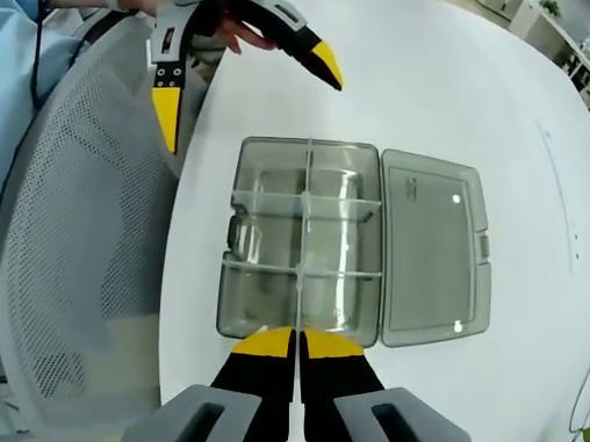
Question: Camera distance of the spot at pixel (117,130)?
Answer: I'd estimate 21 cm.

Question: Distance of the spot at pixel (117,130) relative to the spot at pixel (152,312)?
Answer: Close to 22 cm.

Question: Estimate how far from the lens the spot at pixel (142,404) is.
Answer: Around 17 cm.

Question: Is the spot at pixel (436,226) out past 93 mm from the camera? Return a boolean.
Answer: True

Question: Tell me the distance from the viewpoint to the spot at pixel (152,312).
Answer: I'd say 25 cm.

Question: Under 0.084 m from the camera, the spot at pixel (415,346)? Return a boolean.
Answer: False

